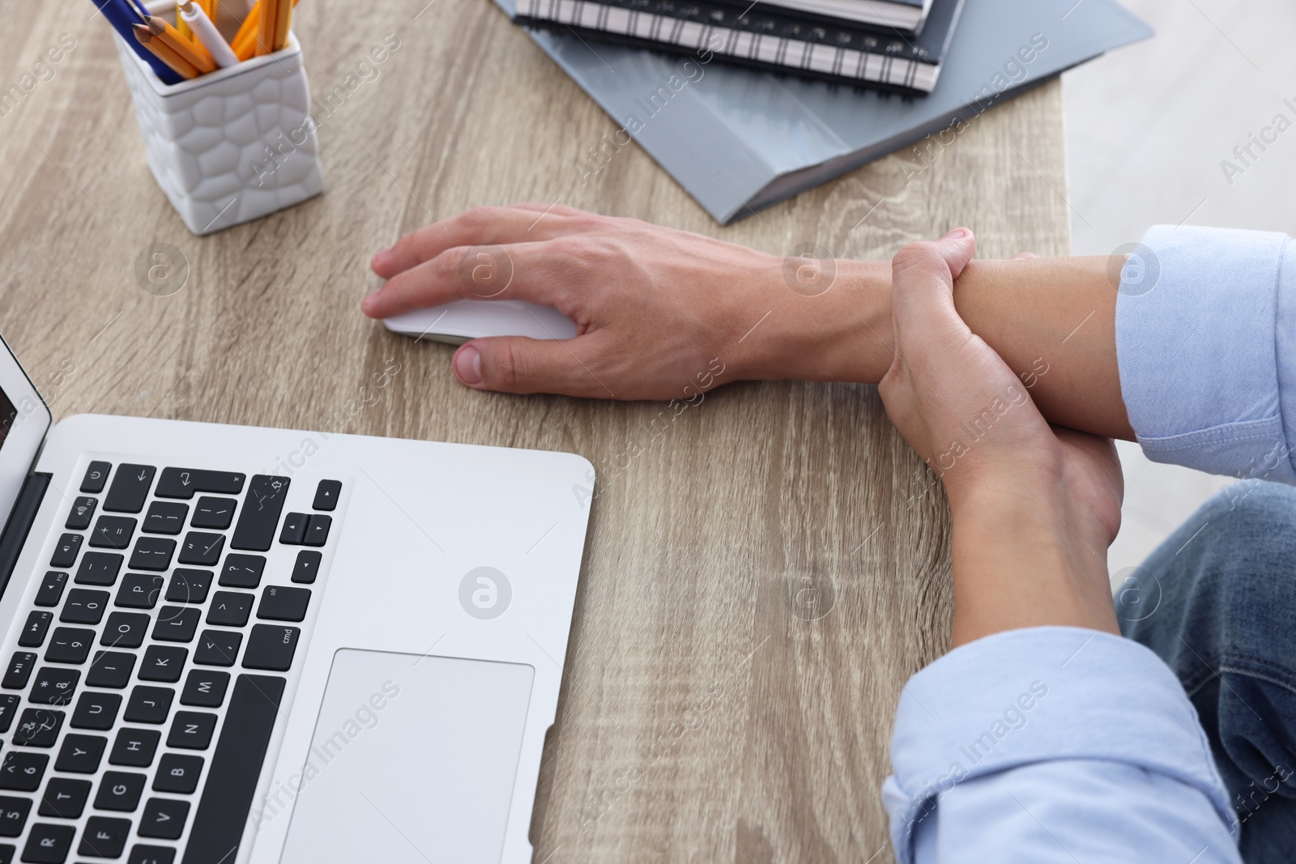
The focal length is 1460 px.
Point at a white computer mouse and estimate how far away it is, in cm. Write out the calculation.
Pixel: (483, 321)
Opposite edges: (382, 321), (570, 321)
Size in pixels = 570 - 382 = 188 px
Actual size ≈ 7.9 cm
Depth = focal length * actual size / size in pixels = 1460 * 7.9 / 188 = 61.4 cm
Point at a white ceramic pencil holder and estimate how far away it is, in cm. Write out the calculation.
Pixel: (228, 138)
Opposite edges: (135, 109), (319, 163)
Size in pixels = sqrt((319 - 135)^2 + (163 - 109)^2) = 192 px
Actual size ≈ 8.1 cm
Depth = focal length * actual size / size in pixels = 1460 * 8.1 / 192 = 61.6 cm
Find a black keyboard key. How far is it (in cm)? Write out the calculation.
Pixel: (198, 482)
Opposite edges: (159, 482), (243, 482)
Size in pixels = 243 - 159 = 84 px
Actual size ≈ 3.2 cm
Depth = focal length * actual size / size in pixels = 1460 * 3.2 / 84 = 55.6 cm
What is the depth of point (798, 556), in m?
0.56
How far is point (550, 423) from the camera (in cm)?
59.9
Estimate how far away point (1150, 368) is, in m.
0.57
